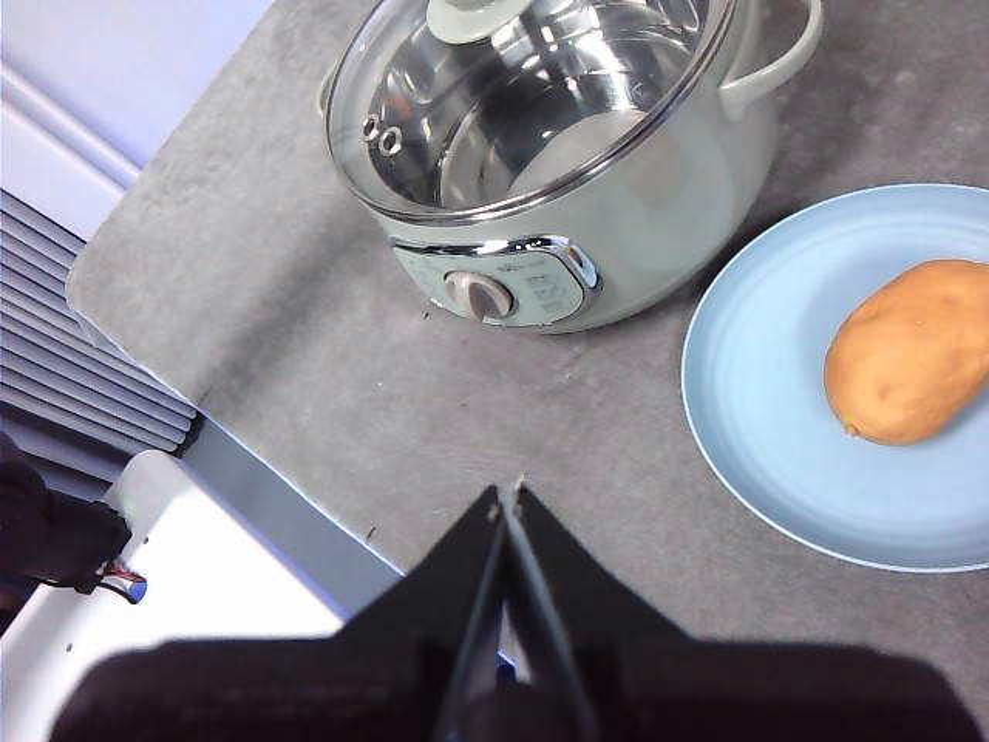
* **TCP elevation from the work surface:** 250 mm
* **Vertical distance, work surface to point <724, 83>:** 120 mm
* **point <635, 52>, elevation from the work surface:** 58 mm
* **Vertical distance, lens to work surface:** 368 mm
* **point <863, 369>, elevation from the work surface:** 52 mm
